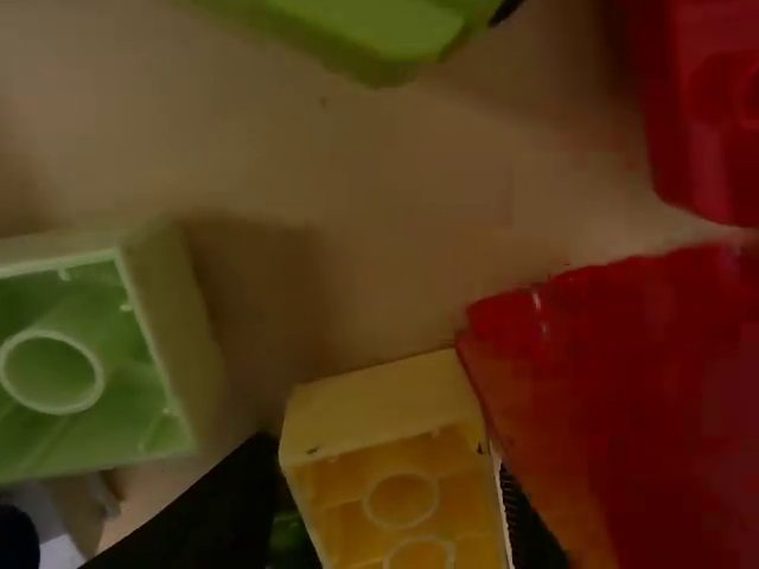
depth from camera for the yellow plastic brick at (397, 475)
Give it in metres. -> roughly 0.080 meters
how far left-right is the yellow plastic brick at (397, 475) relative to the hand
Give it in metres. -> 0.001 meters to the right
